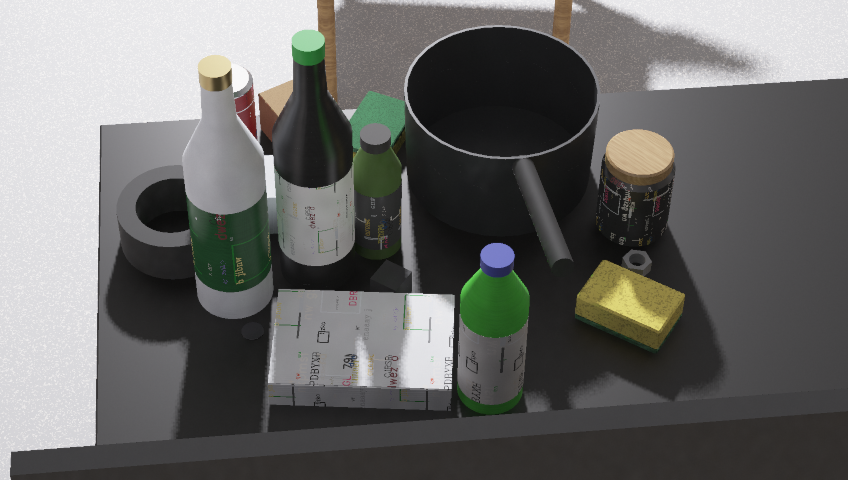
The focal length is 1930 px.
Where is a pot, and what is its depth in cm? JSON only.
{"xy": [502, 116], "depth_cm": 209.7}
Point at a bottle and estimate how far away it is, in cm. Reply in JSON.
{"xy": [314, 176], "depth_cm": 180.6}
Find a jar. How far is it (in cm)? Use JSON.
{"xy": [635, 188], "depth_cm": 190.8}
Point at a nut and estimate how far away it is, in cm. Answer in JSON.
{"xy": [637, 258], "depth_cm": 195.5}
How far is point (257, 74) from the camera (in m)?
3.371
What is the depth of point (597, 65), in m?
3.396
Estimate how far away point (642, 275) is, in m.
1.941
